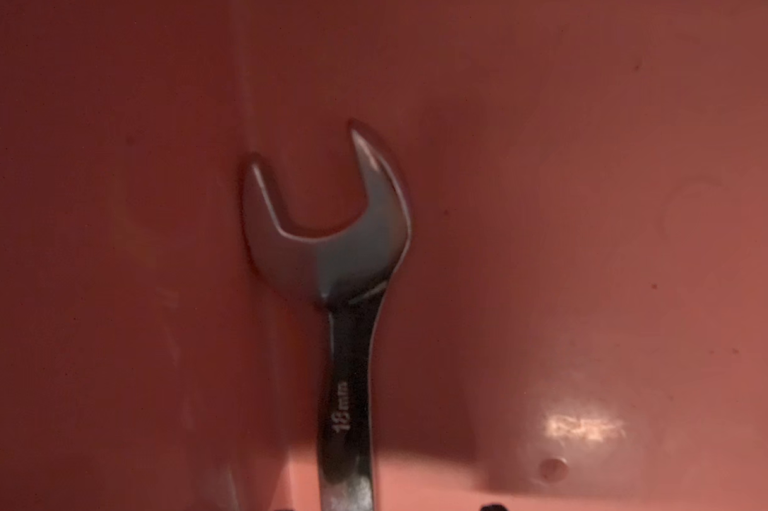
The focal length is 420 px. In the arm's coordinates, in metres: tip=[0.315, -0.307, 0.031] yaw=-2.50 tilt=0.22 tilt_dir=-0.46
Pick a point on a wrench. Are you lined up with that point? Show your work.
Wrench: at (347, 387)
Where the gripper would land: (399, 448)
Gap right in the picture: about -0.012 m
Gap up in the picture: about 0.017 m
Picture right, in the arm's axes = (cos(yaw), sin(yaw)) = (cos(-2.50), sin(-2.50)) = (-0.801, -0.598)
Picture up, in the arm's axes = (-sin(yaw), cos(yaw)) = (0.598, -0.801)
Move = gap right * picture right + gap up * picture up = -0.012 * (-0.801, -0.598) + 0.017 * (0.598, -0.801) = (0.020, -0.006) m
Goal = tip + move = (0.315, -0.307) + (0.020, -0.006) = (0.335, -0.313) m
Distance to move = sqrt(0.020^2 + (-0.006)^2) = 0.021 m
Lined up (within 0.02 m)? 0.021 >= 0.02, so no
